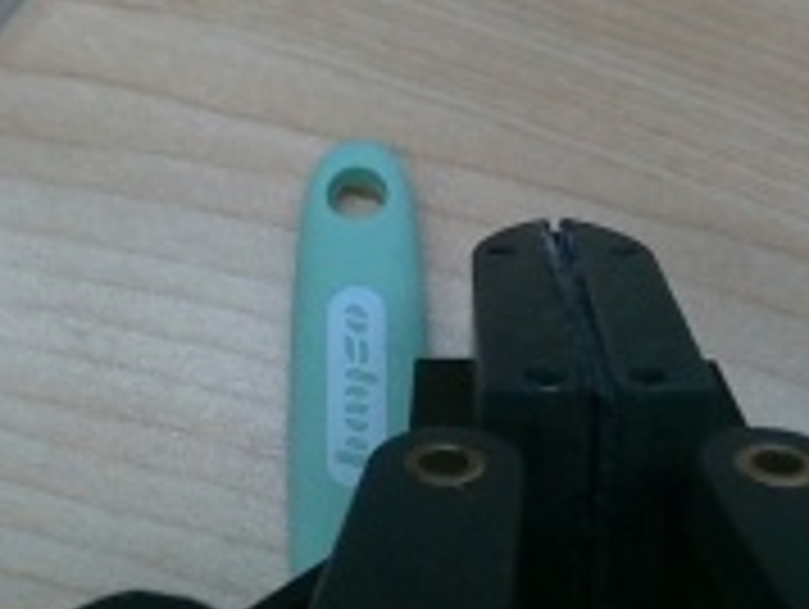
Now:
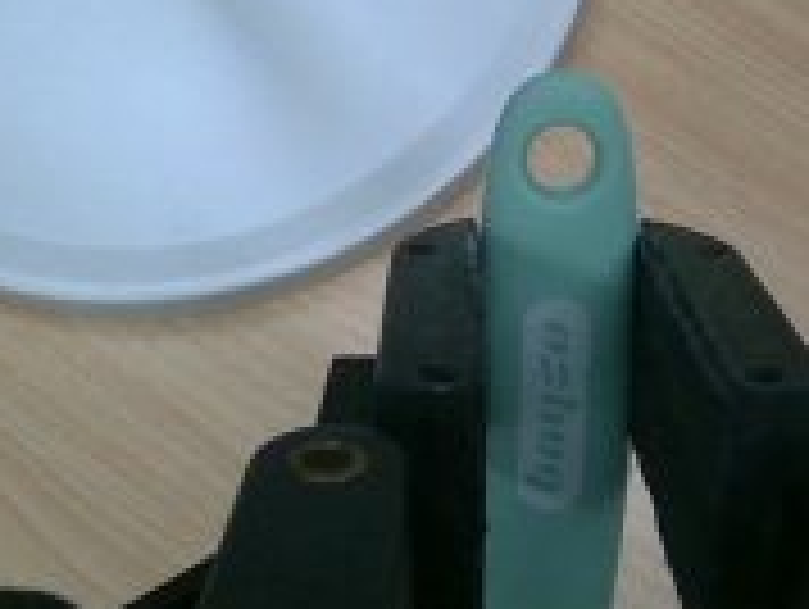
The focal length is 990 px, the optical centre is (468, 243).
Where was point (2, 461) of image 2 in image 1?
out of view
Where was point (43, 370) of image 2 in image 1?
out of view
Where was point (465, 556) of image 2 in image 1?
on the gripper
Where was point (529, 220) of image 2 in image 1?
moved
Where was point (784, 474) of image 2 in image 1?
on the gripper
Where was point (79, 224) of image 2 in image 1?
out of view
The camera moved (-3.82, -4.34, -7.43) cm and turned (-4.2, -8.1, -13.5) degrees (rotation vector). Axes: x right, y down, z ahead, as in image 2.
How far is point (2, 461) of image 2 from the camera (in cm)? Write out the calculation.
In image 1: out of view, so can't triangulate
Estimated depth ~ 20.7 cm
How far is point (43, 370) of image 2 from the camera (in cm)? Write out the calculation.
In image 1: out of view, so can't triangulate
Estimated depth ~ 21.3 cm
